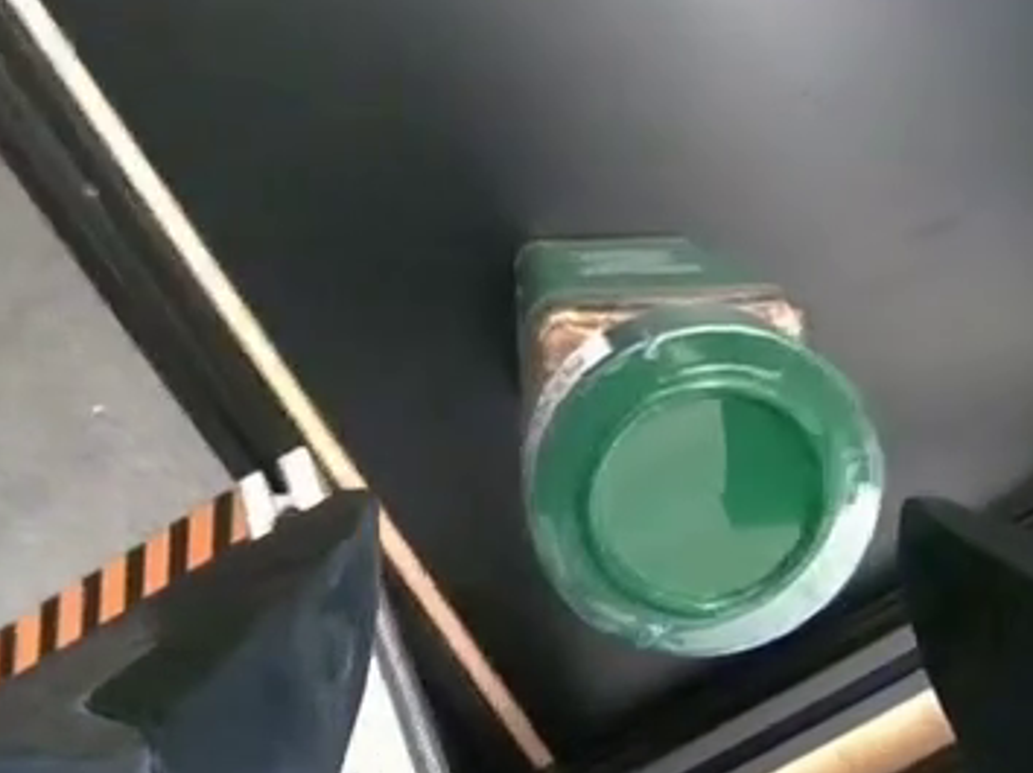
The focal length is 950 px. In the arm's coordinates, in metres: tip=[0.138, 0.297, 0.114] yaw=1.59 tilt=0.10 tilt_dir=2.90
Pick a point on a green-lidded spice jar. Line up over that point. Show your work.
Green-lidded spice jar: pixel (701, 447)
Spot straight below the gripper: (635, 492)
Gap right in the image ≈ 0.008 m
Gap up in the image ≈ 0.005 m
Image right, in the arm's axes = (cos(yaw), sin(yaw)) = (cos(1.59), sin(1.59)) = (-0.019, 1.000)
Image up, in the arm's axes = (-sin(yaw), cos(yaw)) = (-1.000, -0.019)
Move = gap right × image right + gap up × image up = 0.008 × (-0.019, 1.000) + 0.005 × (-1.000, -0.019) = (-0.005, 0.008) m
New position = tip + move = (0.138, 0.297) + (-0.005, 0.008) = (0.133, 0.305) m
Length of the move = √((-0.005)² + 0.008²) = 0.009 m
Lined up before the move (within 0.02 m)? 0.009 < 0.02, so yes
